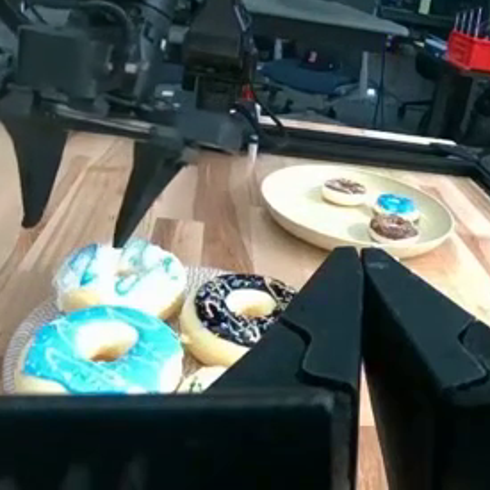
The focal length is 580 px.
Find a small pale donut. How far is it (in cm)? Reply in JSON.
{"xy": [130, 277], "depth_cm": 37.1}
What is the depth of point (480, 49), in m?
2.29
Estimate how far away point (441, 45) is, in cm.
262.3
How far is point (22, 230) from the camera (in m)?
0.48
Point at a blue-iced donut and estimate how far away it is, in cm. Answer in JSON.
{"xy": [392, 204], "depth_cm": 62.5}
